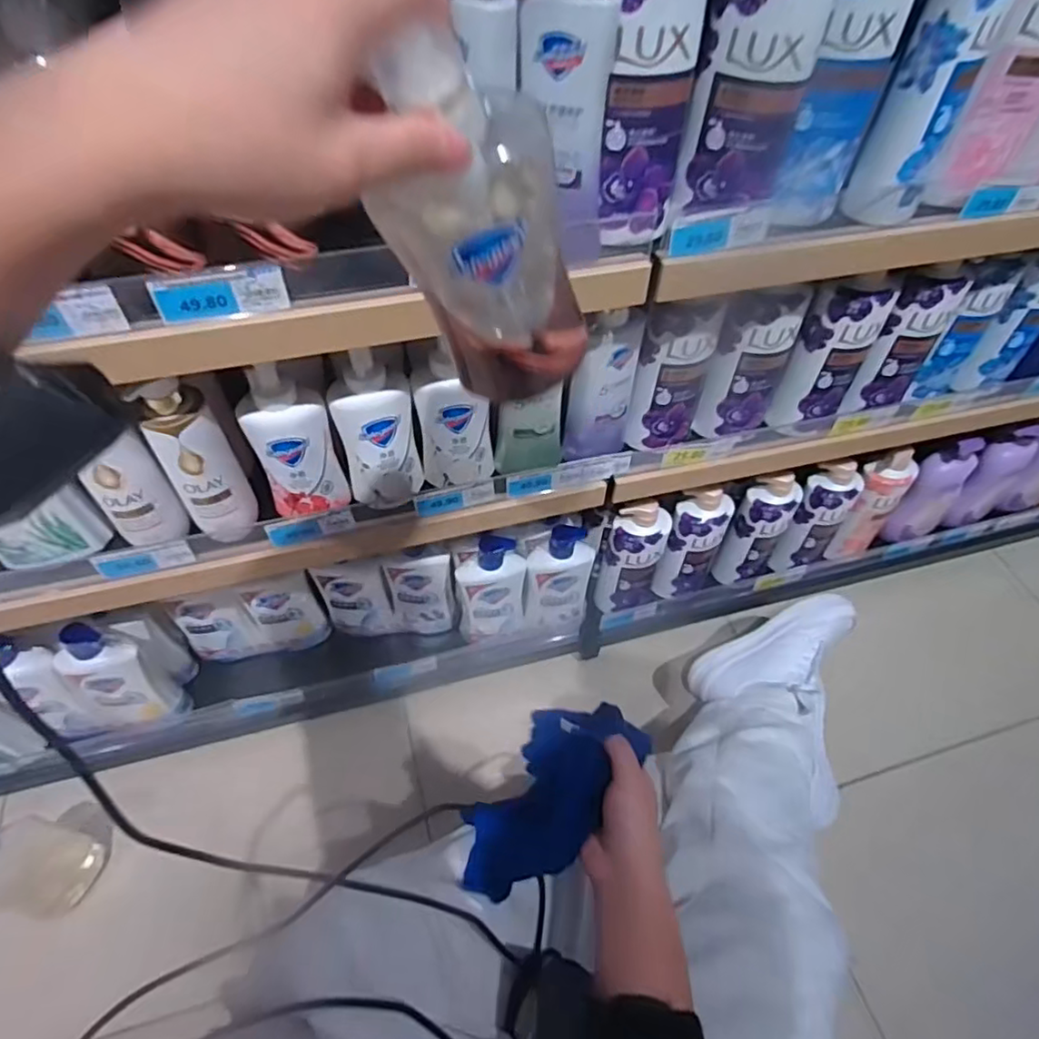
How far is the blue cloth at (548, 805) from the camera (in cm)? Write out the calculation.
Edge pixels: (613, 705), (478, 894)
Physical size: about 20.3 cm
Apparent size = sqrt((613 - 478)^2 + (894 - 705)^2) = 232 px
Focal length: about 630 px
Distance = focal length * physical size / apparent size = 630 * 20.3 / 232 = 55.1 cm
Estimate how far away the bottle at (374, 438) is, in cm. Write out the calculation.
Edge pixels: (360, 348), (386, 508)
Physical size: about 18.3 cm
Apparent size = sqrt((386 - 360)^2 + (508 - 348)^2) = 162 px
Distance = focal length * physical size / apparent size = 630 * 18.3 / 162 = 71.2 cm
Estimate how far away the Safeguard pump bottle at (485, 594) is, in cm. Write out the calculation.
Edge pixels: (489, 533), (489, 638)
Physical size: about 16.3 cm
Apparent size = 638 - 533 = 105 px
Distance = focal length * physical size / apparent size = 630 * 16.3 / 105 = 97.8 cm
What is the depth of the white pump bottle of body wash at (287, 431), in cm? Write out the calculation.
Edge pixels: (266, 363), (312, 516)
Physical size: about 17.6 cm
Apparent size = sqrt((312 - 266)^2 + (516 - 363)^2) = 160 px
Distance = focal length * physical size / apparent size = 630 * 17.6 / 160 = 69.3 cm
